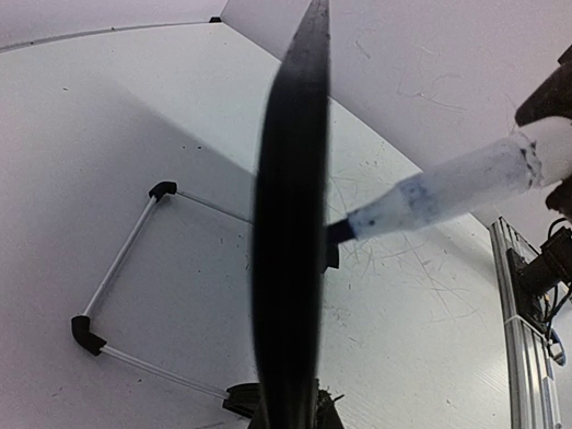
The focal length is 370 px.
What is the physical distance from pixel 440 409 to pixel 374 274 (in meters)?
0.155

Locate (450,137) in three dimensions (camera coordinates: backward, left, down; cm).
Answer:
(-68.0, -32.5, -15.3)

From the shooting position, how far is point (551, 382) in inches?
15.43

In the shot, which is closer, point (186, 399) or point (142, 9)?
point (186, 399)

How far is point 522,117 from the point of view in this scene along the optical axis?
53 millimetres

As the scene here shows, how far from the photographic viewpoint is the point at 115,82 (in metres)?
0.377

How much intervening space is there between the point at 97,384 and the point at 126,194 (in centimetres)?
15.6

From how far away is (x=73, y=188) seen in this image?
0.257 meters

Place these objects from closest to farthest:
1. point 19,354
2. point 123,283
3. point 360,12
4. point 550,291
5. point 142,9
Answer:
1. point 19,354
2. point 123,283
3. point 142,9
4. point 550,291
5. point 360,12

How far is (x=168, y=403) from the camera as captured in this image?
191mm

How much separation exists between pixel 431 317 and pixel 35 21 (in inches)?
23.39

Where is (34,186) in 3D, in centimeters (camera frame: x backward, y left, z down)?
(-23.7, 19.0, -2.1)

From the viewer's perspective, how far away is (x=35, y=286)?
19.2 cm

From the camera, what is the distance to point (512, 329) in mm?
450

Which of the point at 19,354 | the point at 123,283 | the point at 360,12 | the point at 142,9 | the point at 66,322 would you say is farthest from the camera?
the point at 360,12

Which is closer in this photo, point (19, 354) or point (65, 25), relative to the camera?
point (19, 354)

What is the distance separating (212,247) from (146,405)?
0.457 ft

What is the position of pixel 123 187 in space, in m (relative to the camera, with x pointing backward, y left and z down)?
(-0.285, 0.134, -0.022)

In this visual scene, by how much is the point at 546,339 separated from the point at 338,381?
1.436 ft

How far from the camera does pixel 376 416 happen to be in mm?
254

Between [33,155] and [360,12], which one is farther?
[360,12]

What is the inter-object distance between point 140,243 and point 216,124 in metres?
0.207

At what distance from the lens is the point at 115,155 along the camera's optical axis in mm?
304
